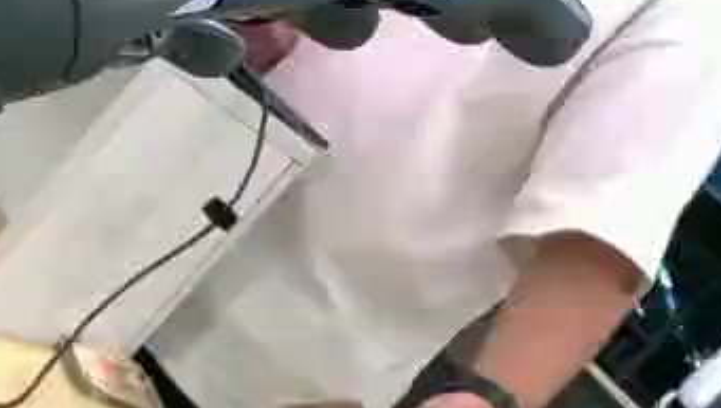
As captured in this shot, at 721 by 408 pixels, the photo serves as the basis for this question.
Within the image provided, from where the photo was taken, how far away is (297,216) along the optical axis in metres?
0.810

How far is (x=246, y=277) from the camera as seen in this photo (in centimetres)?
82.3

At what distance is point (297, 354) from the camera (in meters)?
0.819

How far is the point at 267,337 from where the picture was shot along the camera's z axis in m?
0.819

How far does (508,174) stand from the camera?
0.768 meters

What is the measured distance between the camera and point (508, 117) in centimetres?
75.9
